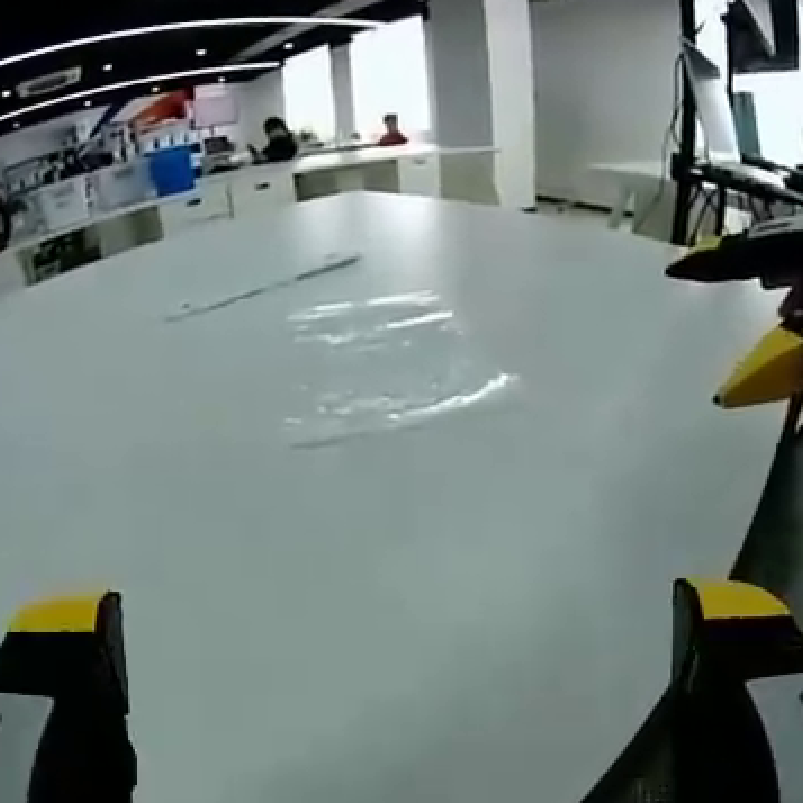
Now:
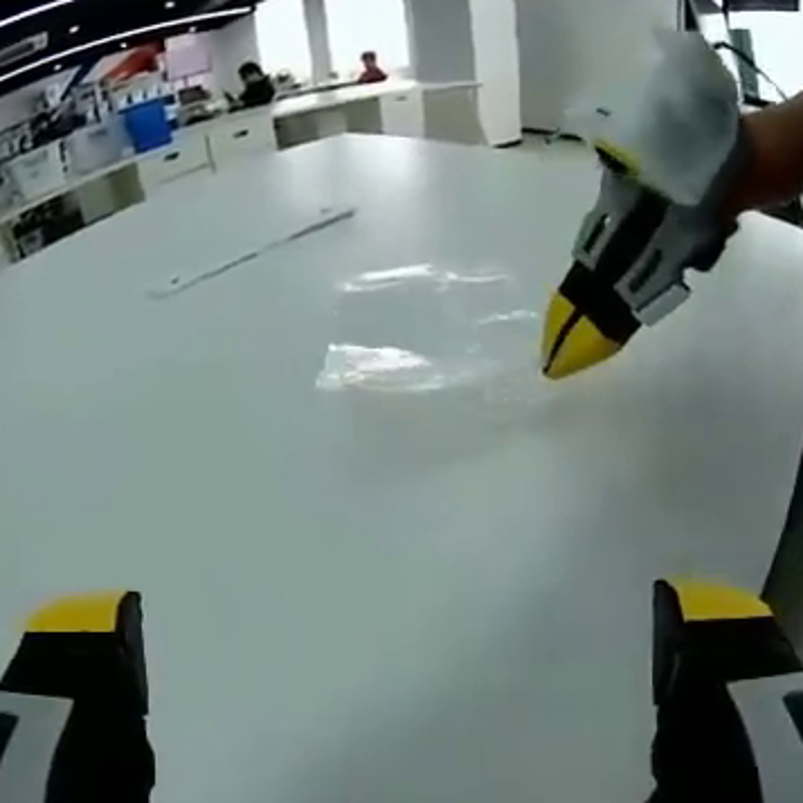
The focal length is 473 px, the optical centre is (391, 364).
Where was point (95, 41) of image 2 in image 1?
[127, 82]
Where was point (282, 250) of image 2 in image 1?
[290, 293]
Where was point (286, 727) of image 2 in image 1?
[243, 713]
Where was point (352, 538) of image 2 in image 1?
[328, 544]
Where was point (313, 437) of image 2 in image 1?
[302, 455]
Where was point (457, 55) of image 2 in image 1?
[476, 120]
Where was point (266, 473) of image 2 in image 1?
[254, 483]
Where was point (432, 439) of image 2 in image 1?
[414, 462]
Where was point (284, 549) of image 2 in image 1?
[263, 551]
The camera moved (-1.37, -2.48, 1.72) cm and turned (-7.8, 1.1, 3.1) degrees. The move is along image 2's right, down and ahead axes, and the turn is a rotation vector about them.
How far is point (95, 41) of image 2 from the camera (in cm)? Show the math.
Same point in image 1: (127, 82)
Lens distortion: too large to triangulate
Estimated depth ≈ 422.7 cm
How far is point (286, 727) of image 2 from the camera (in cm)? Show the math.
Same point in image 1: (243, 713)
Lens distortion: too large to triangulate
Estimated depth ≈ 15.2 cm
